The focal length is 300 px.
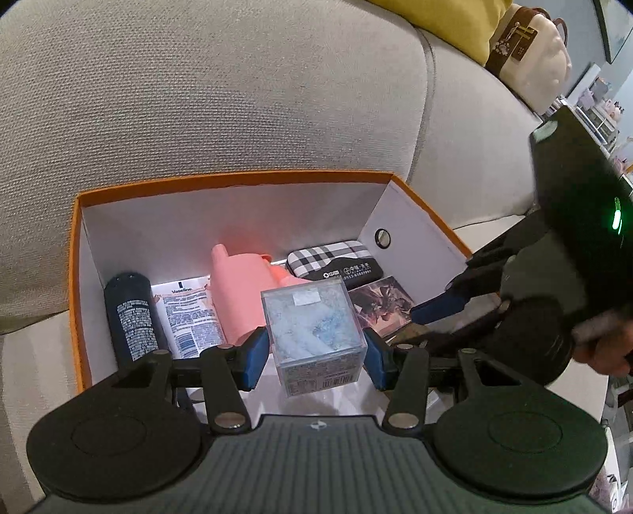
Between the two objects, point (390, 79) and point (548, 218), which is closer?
point (548, 218)

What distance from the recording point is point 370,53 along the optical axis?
0.227m

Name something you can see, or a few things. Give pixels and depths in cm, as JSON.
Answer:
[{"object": "patterned flat box", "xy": [379, 304], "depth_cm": 28.4}, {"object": "dark can", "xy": [132, 316], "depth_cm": 17.9}, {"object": "orange-rimmed white box", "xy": [238, 180], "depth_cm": 20.2}, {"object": "Vaseline tube", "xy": [193, 312], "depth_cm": 21.6}, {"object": "plaid case", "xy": [332, 261], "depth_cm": 30.5}, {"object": "beige sofa", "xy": [197, 98], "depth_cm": 17.0}]

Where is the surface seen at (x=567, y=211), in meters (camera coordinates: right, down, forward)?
(0.092, -0.019, 0.079)

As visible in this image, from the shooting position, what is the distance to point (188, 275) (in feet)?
0.806

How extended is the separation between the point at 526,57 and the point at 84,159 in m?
0.726

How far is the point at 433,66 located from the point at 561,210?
0.305 m

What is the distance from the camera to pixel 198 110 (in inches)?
6.92

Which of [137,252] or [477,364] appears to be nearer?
[477,364]

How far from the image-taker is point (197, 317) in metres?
0.213

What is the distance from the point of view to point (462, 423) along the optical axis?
0.172 ft

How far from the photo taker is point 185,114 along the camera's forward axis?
0.172 metres

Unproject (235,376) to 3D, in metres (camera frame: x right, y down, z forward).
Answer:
(-0.029, 0.040, 0.094)

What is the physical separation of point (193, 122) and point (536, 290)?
234 millimetres

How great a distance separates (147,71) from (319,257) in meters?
0.232

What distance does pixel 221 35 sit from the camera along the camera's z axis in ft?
0.507

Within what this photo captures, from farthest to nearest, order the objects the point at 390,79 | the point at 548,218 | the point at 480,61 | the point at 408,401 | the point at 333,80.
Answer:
the point at 480,61, the point at 390,79, the point at 333,80, the point at 548,218, the point at 408,401

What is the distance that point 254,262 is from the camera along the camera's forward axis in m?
0.232
